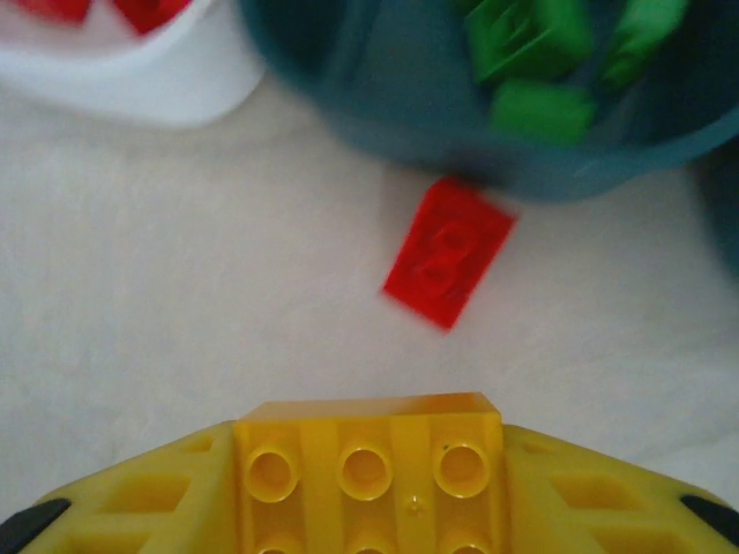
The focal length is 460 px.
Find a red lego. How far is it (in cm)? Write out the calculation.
Pixel: (448, 252)
Endpoints: (409, 309), (480, 194)
Size in pixels = sqrt((480 - 409)^2 + (309 - 194)^2) = 135 px
Actual size: about 4.9 cm
Distance = focal length * actual size / size in pixels = 460 * 4.9 / 135 = 16.7 cm
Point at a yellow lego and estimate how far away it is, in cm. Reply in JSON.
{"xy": [367, 456], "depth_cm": 7.4}
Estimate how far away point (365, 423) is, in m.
0.07
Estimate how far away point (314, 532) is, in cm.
7.4
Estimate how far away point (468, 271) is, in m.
0.16
